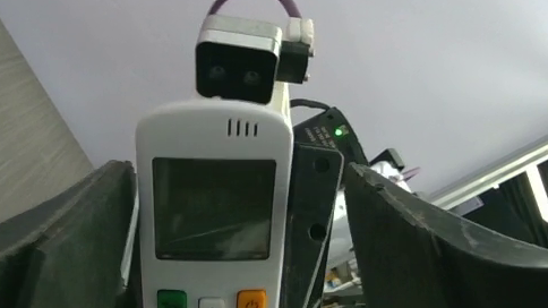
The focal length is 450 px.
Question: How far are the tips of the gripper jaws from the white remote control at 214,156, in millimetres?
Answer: 16 millimetres

